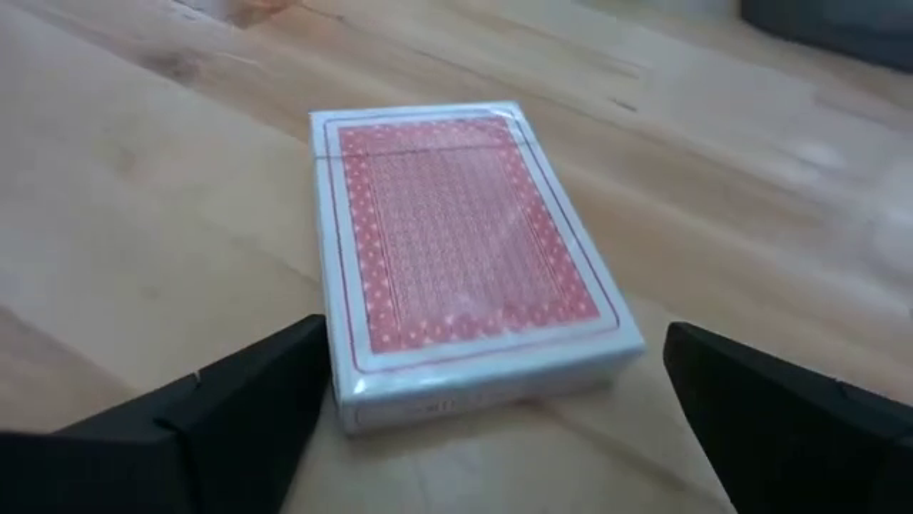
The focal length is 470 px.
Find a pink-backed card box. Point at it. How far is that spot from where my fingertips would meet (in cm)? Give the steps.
Where the fingertips would meet: at (504, 340), depth ≈ 10.9 cm
Pink-backed card box: at (480, 316), depth ≈ 8.6 cm
Ahead = object depth − fingertip depth = 8.6 − 10.9 = -2.3 cm
Right of the fingertips ≈ -0.7 cm
Down from the fingertips ≈ -0.8 cm
Distance = √(ahead² + right² + down²) = √((-2.3)² + (-0.7)² + (-0.8)²) = 2.5 cm
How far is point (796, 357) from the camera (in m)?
0.111
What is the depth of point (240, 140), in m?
0.127
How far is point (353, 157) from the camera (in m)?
0.108
